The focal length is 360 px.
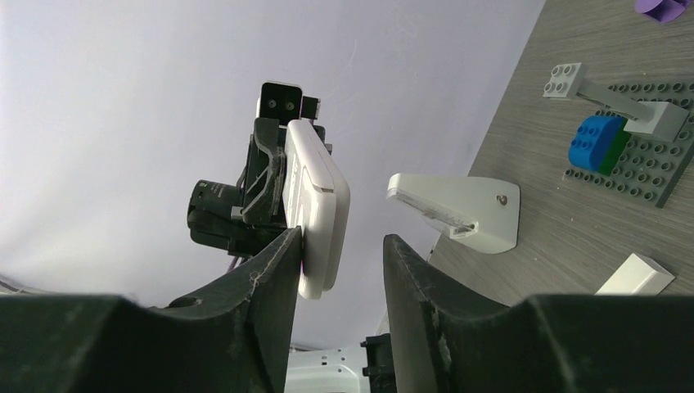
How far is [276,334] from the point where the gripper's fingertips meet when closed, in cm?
6.2

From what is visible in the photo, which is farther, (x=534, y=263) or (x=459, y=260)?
(x=459, y=260)

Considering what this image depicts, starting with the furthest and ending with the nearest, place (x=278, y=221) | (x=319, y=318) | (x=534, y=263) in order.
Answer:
(x=319, y=318), (x=534, y=263), (x=278, y=221)

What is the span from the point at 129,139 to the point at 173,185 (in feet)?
0.395

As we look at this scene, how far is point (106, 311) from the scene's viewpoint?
0.033 meters

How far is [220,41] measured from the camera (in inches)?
26.11

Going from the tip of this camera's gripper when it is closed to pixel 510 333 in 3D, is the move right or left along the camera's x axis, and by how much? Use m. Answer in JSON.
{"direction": "right", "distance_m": 0.021}

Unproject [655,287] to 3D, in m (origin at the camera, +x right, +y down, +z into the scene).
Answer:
(0.286, 0.084, 0.326)

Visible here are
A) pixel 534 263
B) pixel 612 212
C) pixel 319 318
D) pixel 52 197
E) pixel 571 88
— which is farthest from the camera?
pixel 319 318

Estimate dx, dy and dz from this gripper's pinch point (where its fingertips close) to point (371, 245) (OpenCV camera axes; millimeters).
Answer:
(57, 96, 691)

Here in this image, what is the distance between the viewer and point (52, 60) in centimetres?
64.1

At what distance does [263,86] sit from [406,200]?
0.278 meters

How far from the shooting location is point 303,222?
0.519ft

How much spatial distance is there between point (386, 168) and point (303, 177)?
631mm

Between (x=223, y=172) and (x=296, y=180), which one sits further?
(x=223, y=172)

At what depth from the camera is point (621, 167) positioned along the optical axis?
0.396 m

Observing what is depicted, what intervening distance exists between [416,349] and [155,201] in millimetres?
792

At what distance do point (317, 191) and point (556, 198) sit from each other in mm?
456

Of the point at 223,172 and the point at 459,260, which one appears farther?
the point at 223,172

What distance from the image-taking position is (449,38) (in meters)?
0.716

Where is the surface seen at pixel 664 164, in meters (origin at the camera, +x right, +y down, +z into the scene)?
(0.316, -0.033, 0.352)

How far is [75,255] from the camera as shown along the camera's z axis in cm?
75.8

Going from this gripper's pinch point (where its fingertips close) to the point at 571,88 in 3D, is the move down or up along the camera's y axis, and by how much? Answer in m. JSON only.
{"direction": "up", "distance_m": 0.116}

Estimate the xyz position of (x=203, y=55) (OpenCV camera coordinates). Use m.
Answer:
(-0.276, -0.270, 0.667)

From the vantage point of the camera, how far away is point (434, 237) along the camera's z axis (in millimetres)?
853

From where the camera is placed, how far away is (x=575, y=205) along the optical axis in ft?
1.478

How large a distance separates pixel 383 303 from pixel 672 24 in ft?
2.411
